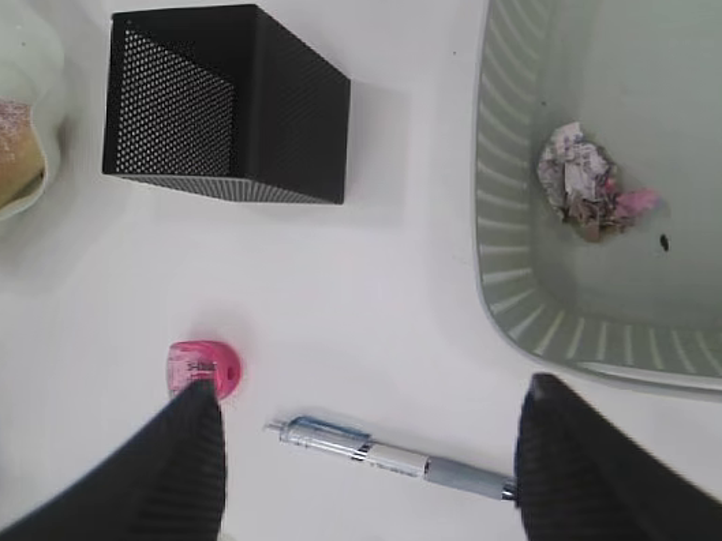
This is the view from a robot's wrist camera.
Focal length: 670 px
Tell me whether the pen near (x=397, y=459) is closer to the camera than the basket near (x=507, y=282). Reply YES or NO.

NO

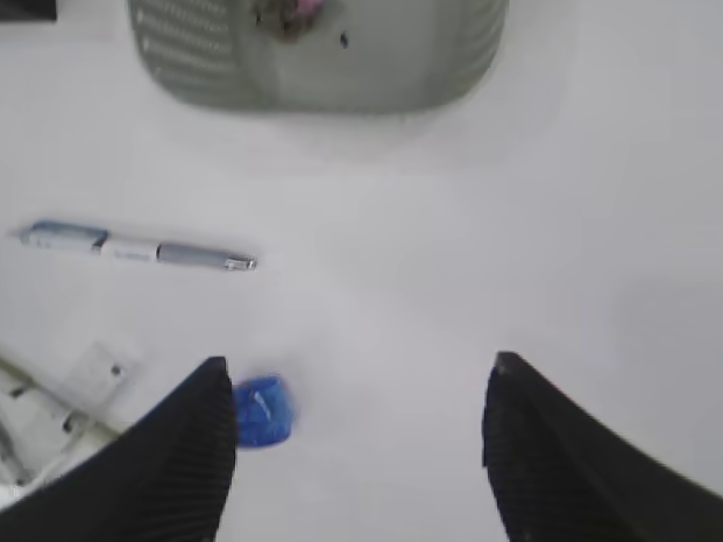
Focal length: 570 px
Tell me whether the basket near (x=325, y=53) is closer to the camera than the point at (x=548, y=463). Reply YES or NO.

NO

